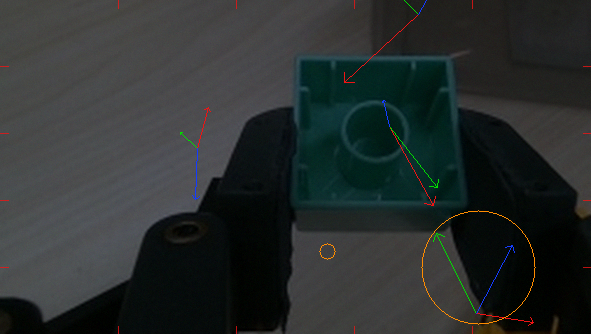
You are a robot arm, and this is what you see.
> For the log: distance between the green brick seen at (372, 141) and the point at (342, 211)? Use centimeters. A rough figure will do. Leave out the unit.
3
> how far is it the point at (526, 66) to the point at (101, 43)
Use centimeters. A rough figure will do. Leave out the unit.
22
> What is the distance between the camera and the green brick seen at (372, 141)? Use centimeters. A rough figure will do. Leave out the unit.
11
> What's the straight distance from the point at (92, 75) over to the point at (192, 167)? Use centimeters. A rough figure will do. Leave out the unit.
8
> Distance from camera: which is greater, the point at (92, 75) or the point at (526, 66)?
point at (92, 75)
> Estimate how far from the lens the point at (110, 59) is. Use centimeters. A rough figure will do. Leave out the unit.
28
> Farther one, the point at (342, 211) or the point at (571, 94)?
point at (571, 94)
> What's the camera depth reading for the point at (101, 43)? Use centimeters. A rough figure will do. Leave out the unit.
28
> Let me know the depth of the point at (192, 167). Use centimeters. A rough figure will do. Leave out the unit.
24
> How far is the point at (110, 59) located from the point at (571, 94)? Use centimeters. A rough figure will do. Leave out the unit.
24
